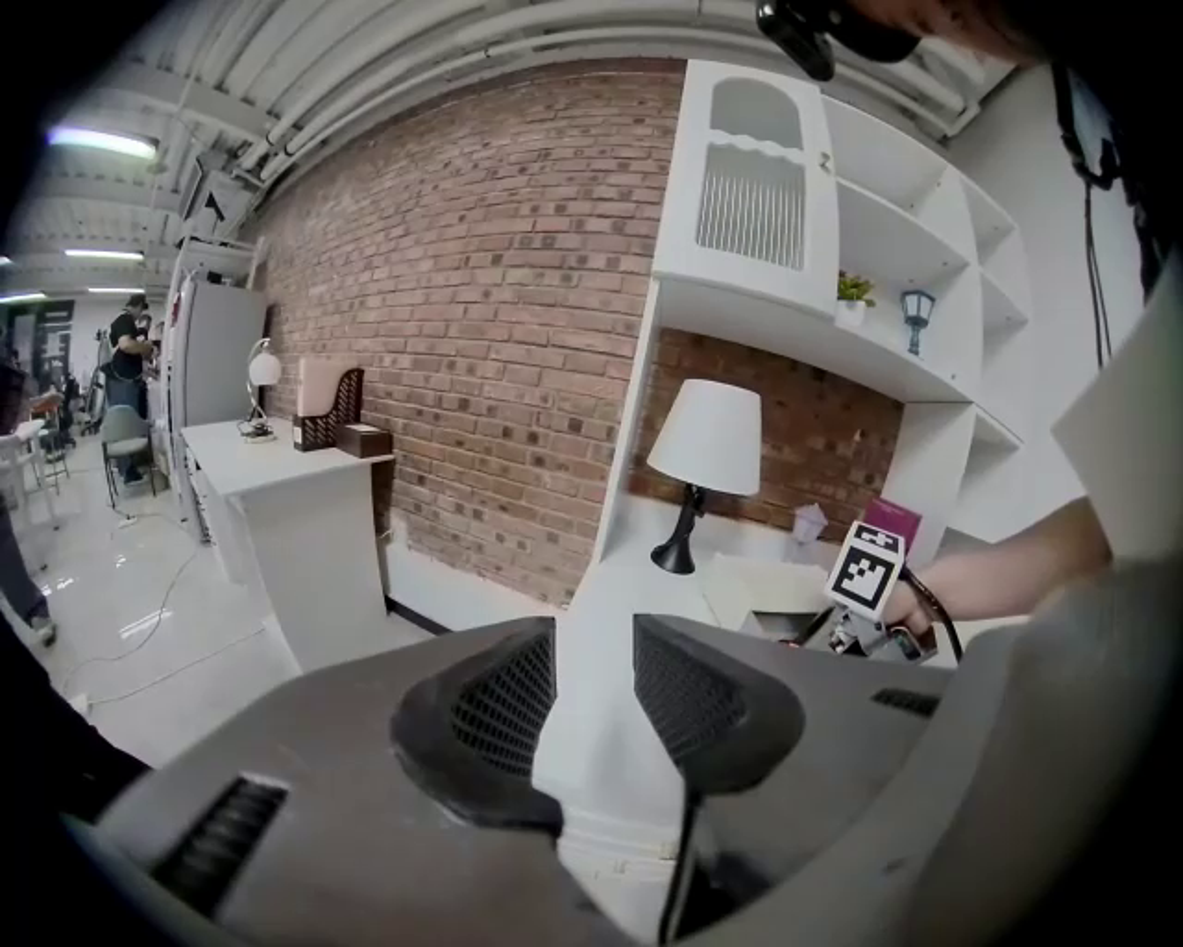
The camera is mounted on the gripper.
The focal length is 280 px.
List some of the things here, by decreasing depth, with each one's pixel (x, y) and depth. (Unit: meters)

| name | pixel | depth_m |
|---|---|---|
| dark brown box | [363, 441] | 0.809 |
| white table lamp | [710, 439] | 0.421 |

